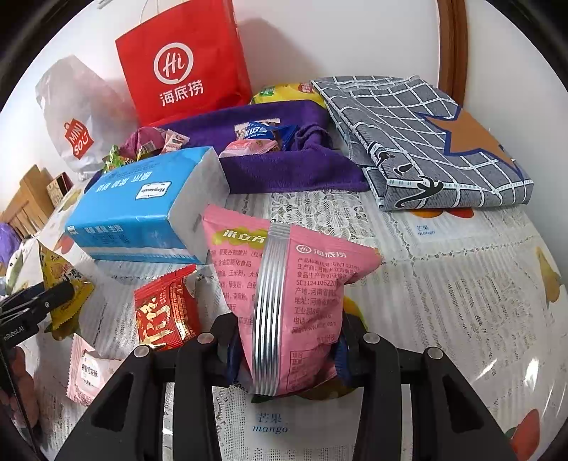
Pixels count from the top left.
Q1. How far do you reckon point (x=244, y=271) is from point (x=413, y=84)? [mm] Digits only.
A1. 431

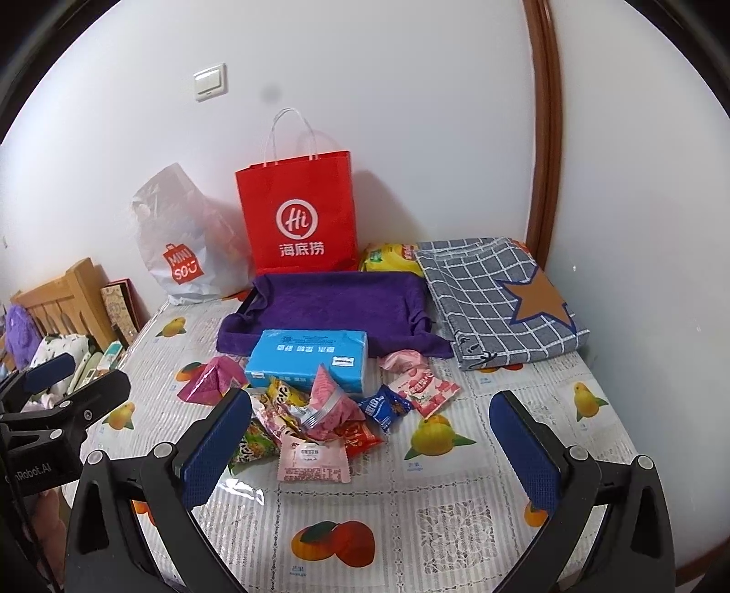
Q2. How far do you reckon point (x=452, y=172) is from point (x=216, y=221)? [mm] Digits only.
A2. 548

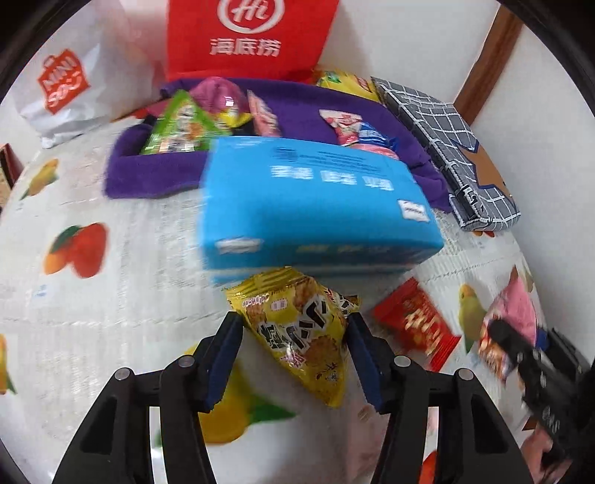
Q3. How far do you reckon point (x=220, y=233) is from point (x=325, y=423)? [mm] Digits only.
A3. 125

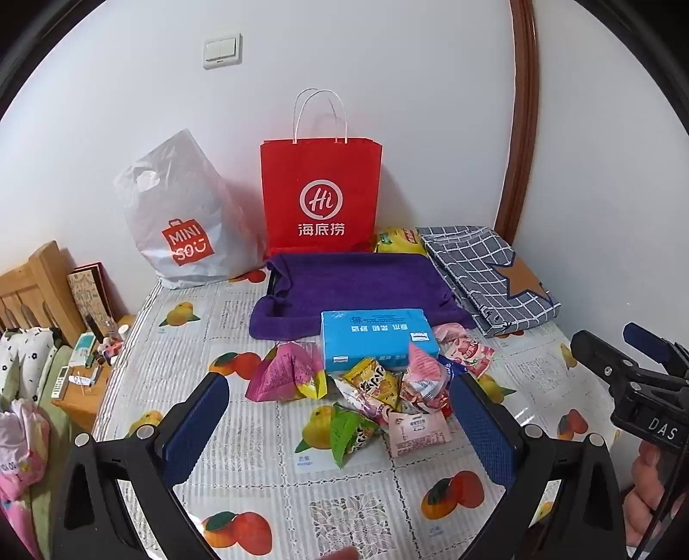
Q4. How far do you reckon point (x=390, y=366) is from point (x=327, y=399)? [mm] Digits only.
A4. 95

